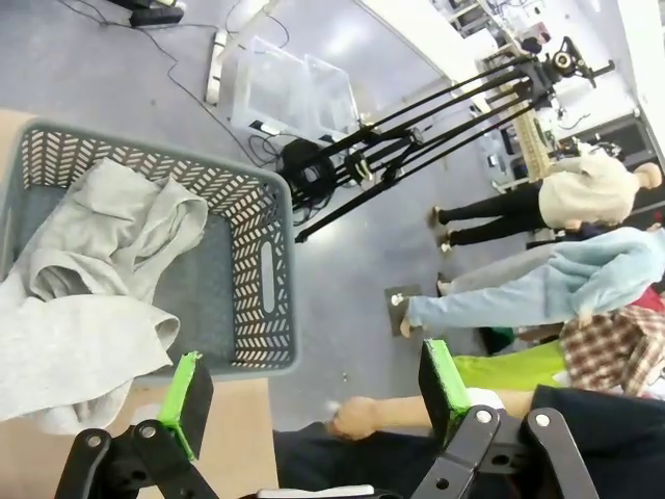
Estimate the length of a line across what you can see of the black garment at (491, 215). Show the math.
Physical size ≈ 29.2 cm
Edge pixels: (487, 198), (497, 238)
Apparent size = √((497 − 487)² + (238 − 198)²) = 41 px
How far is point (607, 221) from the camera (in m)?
1.935
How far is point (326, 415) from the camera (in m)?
1.646
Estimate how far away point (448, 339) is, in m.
2.523
